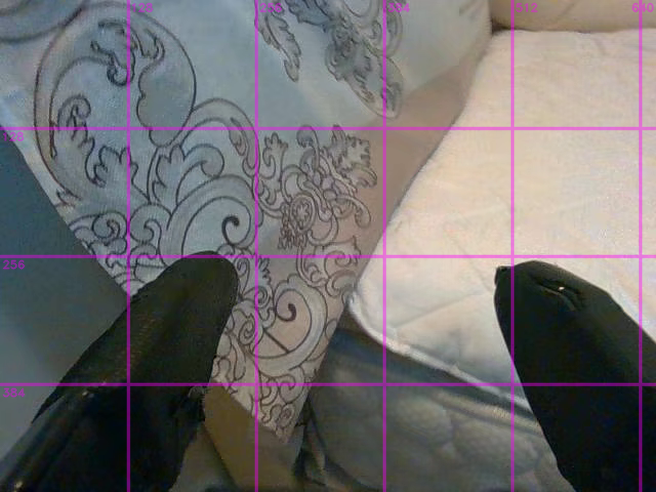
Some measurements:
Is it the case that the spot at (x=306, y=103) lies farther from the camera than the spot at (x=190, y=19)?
Yes.

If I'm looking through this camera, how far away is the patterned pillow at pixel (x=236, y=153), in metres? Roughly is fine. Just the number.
0.27

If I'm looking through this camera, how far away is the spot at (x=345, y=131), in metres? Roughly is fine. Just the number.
0.38

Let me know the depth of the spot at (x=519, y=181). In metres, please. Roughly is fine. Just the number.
0.41

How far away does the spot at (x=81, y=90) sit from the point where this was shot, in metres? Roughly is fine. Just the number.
0.20

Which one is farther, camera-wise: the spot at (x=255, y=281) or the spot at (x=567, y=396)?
spot at (x=255, y=281)

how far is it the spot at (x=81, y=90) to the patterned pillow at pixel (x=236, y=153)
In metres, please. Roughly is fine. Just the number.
0.09

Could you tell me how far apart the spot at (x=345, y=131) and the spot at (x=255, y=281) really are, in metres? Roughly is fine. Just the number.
0.17

